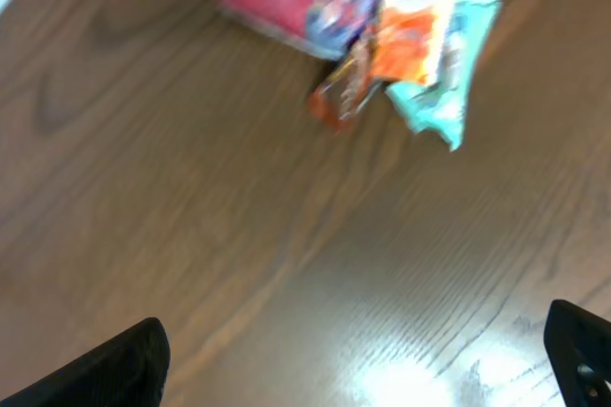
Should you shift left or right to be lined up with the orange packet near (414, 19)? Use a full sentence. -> With the gripper as reference, the orange packet near (414, 19) sits to the right.
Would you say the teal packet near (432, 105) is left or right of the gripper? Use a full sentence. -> To line up with the teal packet near (432, 105), the gripper must shift right.
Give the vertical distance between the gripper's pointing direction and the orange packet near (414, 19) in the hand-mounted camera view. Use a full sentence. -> Seen from the wrist camera, the orange packet near (414, 19) sits off the gripper axis vertically, at 82 mm up.
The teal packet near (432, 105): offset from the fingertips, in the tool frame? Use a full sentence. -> Using the gripper's own axes, the move from the fingertips to the teal packet near (432, 105) is 67 mm right, 21 mm up and 231 mm forward.
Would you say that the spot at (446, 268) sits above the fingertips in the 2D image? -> Yes.
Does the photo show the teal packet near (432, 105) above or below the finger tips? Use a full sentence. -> The teal packet near (432, 105) appears above the finger tips in the photo.
